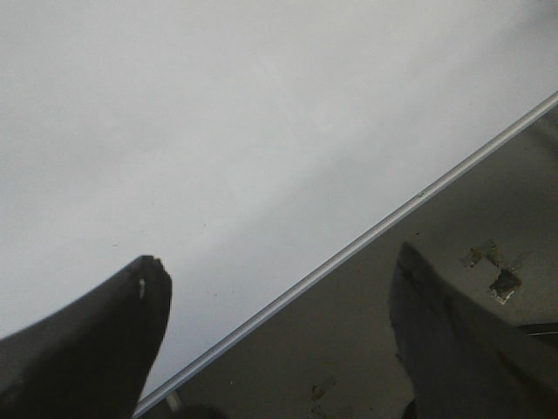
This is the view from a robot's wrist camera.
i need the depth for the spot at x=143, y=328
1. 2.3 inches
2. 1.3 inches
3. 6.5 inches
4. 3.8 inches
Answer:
4
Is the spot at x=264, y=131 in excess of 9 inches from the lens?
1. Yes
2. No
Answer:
1
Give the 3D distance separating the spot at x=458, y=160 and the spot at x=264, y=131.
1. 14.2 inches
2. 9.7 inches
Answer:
2
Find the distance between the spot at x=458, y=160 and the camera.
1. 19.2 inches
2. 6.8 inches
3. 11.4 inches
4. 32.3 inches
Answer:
1
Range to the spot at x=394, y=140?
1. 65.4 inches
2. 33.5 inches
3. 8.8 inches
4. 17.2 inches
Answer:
4
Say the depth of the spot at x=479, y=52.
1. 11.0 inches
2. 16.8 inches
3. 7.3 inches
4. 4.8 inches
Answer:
2
